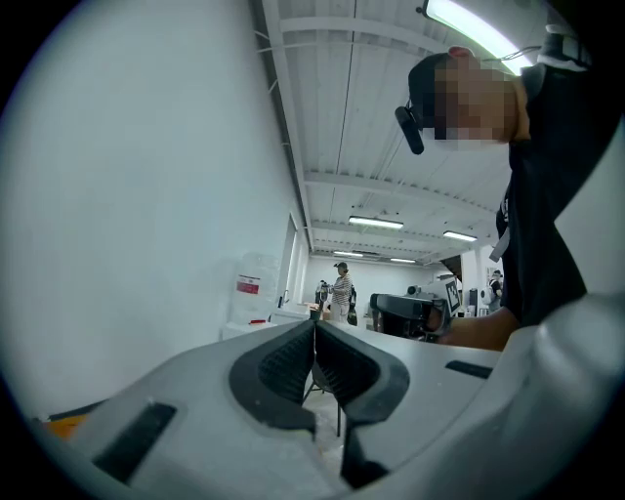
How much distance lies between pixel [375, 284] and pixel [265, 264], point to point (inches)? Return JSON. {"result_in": 180.8}
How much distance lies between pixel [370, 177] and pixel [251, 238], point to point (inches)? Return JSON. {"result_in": 79.7}
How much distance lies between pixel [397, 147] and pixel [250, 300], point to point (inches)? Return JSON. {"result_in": 89.4}
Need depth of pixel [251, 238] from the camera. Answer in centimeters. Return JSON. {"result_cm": 119.1}
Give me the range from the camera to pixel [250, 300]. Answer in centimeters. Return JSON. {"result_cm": 84.8}
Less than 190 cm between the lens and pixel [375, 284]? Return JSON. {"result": false}
